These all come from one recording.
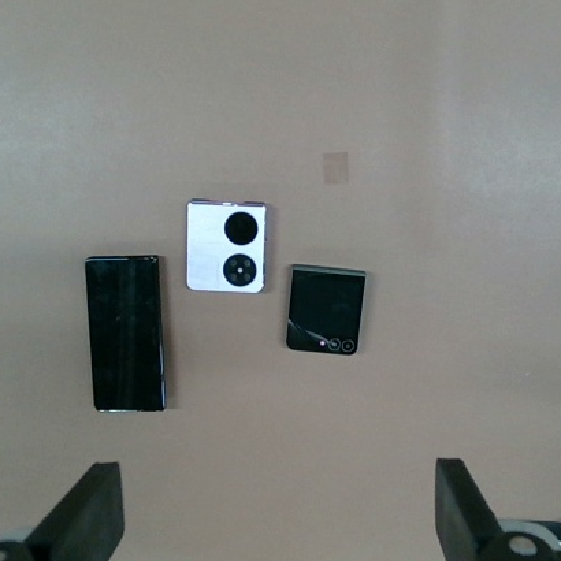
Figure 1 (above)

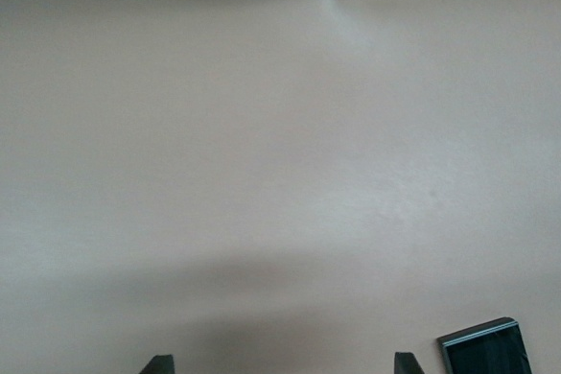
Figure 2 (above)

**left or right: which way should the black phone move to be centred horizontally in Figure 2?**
left

